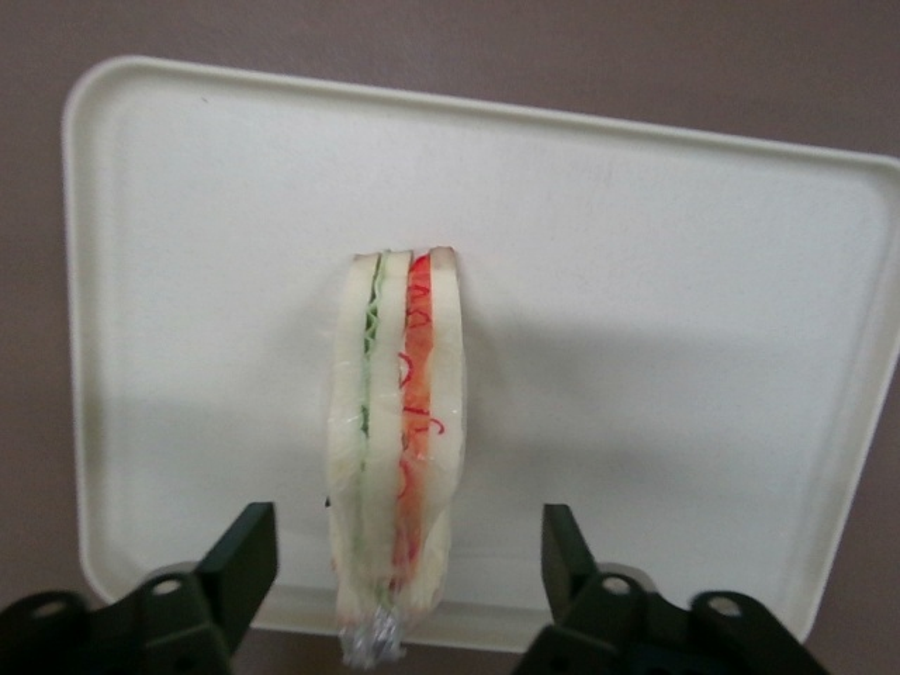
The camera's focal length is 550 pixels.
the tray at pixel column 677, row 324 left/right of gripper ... right
